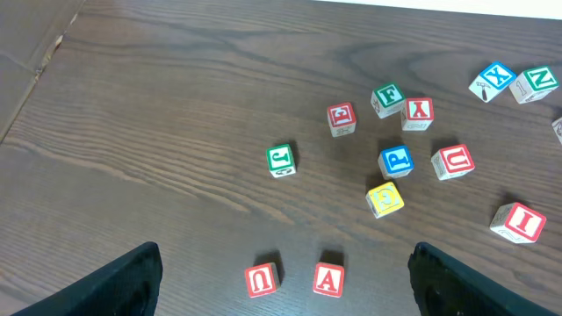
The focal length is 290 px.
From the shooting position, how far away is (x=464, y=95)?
371 millimetres

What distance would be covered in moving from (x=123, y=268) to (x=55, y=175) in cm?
47.6

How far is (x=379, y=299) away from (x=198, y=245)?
227 millimetres

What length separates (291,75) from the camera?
0.42 meters

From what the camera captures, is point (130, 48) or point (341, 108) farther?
point (130, 48)

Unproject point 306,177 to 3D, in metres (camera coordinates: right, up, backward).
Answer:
(0.030, -0.025, -0.371)

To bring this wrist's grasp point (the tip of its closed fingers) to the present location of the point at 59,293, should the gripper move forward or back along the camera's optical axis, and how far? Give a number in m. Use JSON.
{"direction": "back", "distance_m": 0.030}

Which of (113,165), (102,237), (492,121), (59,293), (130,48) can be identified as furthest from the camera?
(130,48)

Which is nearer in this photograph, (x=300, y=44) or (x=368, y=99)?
(x=368, y=99)

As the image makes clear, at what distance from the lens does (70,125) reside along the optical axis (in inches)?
18.31

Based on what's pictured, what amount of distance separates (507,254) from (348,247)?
170 mm

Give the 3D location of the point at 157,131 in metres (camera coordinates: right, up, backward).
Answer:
(-0.191, 0.041, -0.433)

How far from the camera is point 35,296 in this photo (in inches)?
15.00

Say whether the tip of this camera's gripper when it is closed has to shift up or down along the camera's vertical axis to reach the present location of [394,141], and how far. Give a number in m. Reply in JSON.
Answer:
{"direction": "up", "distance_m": 0.055}

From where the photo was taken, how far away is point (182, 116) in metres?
0.43

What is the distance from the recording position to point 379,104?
1.180 feet

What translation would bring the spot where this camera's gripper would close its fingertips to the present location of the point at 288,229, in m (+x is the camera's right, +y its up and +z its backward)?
(0.007, -0.055, -0.259)

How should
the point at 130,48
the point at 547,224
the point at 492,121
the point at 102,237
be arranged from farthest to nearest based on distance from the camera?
the point at 130,48, the point at 102,237, the point at 492,121, the point at 547,224

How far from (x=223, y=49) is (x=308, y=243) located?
32.8 cm

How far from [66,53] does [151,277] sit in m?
0.60

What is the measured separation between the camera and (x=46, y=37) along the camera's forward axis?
513mm

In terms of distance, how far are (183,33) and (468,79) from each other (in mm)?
445

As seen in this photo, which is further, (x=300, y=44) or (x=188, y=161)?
(x=300, y=44)

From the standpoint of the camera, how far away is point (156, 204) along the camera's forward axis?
1.294ft

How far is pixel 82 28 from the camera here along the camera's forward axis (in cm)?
53.5

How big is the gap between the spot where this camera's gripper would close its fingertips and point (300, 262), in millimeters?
262

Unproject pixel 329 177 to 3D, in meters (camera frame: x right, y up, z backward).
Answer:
(0.059, -0.025, -0.366)
